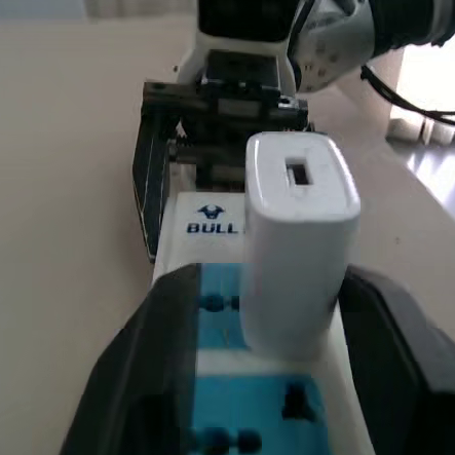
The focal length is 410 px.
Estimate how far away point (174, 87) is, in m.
0.19
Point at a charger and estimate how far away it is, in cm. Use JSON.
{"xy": [295, 240], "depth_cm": 8.2}
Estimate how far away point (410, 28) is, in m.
0.27
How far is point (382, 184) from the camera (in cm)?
25.0
